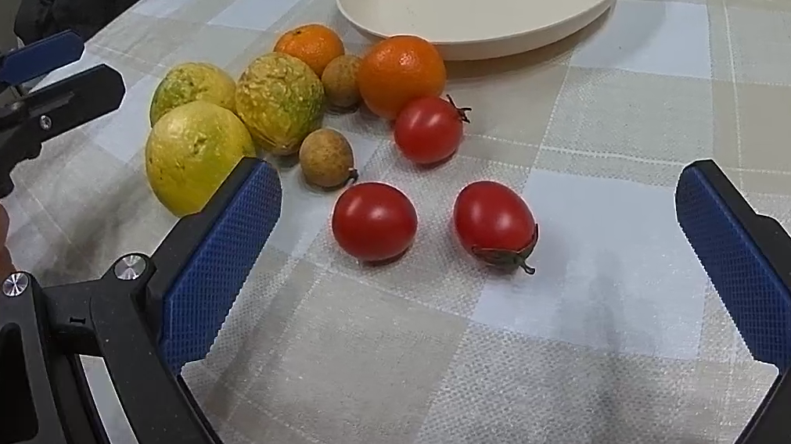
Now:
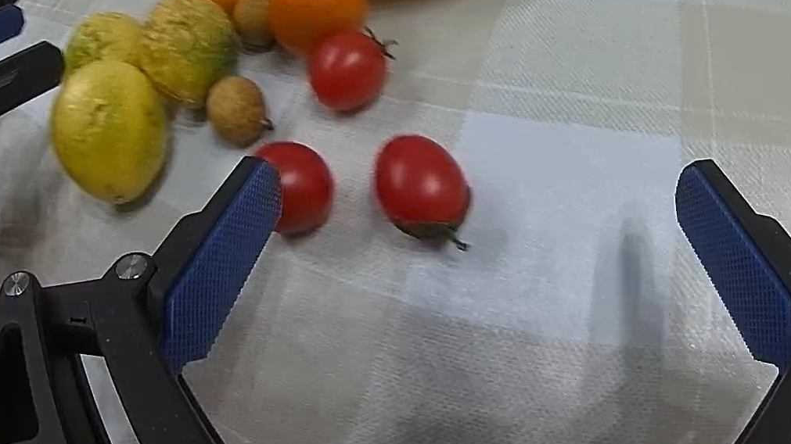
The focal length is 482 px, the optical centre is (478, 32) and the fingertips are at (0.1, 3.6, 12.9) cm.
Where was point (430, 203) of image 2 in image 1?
[502, 236]
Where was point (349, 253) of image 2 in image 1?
[427, 280]
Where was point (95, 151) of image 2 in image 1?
[193, 178]
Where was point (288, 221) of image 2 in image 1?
[371, 250]
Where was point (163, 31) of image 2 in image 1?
[262, 83]
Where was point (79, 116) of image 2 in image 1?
[182, 146]
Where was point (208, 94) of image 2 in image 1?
[302, 141]
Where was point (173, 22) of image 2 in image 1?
[272, 76]
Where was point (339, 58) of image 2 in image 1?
[422, 119]
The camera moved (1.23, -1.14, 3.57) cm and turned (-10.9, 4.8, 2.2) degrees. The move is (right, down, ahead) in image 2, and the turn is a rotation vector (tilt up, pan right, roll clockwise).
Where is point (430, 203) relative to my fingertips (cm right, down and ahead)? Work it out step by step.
Same point in image 1: (502, 236)
Lens distortion: small
Without the rotation = (502, 236) rotated by (10.9, -4.8, -2.2) degrees = (467, 134)
Parallax in y = 134 - 203 = -69 px
Pixels from centre = 134 - 32 = 102 px
Depth = (focal length * move down - pixels from centre * move ahead) / parallax = (482 * (-1.14) - 102 * 3.57) / (-69) = (-549.48 - 364.14) / (-69) = -913.62 / (-69) = 13.2 cm
Right of the camera ~ -1.4 cm
Down from the camera ~ 4.9 cm
From the fingertips = (right, down, depth) - fingertips = (-1.4, 4.9, 13.2) - (0.1, 3.6, 12.9) = (-1.5, 1.3, 0.3) cm
Between the fingers? maybe
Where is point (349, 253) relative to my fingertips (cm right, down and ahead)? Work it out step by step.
Same point in image 1: (427, 280)
Lens distortion: significant, but it mostly cancels in the depth
Without the rotation = (427, 280) rotated by (10.9, -4.8, -2.2) degrees = (398, 178)
Parallax in y = 178 - 253 = -75 px
Pixels from centre = 178 - 32 = 146 px
Depth = (focal length * move down - pixels from centre * move ahead) / parallax = (482 * (-1.14) - 146 * 3.57) / (-75) = (-549.48 - 521.22) / (-75) = -1070.7 / (-75) = 14.3 cm
Right of the camera ~ -4.3 cm
Down from the camera ~ 7.3 cm
From the fingertips = (right, down, depth) - fingertips = (-4.3, 7.3, 14.3) - (0.1, 3.6, 12.9) = (-4.4, 3.7, 1.4) cm
Between the fingers? no
